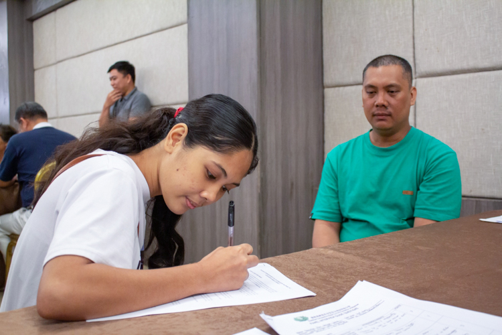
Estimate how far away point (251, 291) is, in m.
0.669
